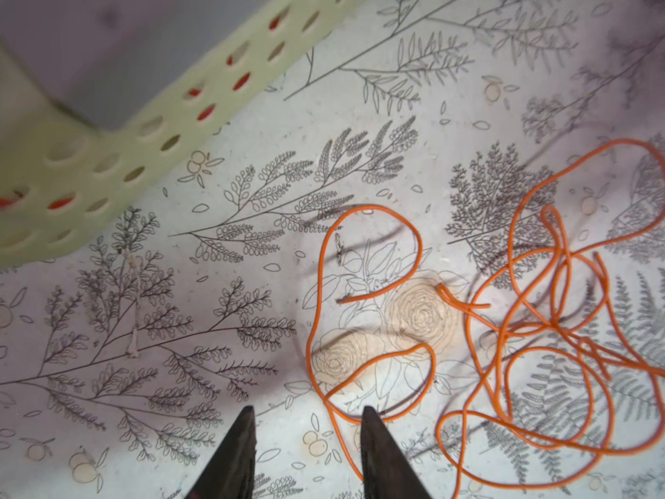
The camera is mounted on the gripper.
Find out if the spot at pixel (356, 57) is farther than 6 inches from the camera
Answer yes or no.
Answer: No.
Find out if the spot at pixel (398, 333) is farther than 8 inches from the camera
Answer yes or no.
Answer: No.
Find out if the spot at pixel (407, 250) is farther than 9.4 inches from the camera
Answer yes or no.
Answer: No.
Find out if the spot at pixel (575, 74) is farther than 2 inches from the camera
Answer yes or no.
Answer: Yes.
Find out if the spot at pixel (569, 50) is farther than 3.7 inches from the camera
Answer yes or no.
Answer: Yes.
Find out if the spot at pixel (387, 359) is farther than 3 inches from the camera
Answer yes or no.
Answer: Yes.
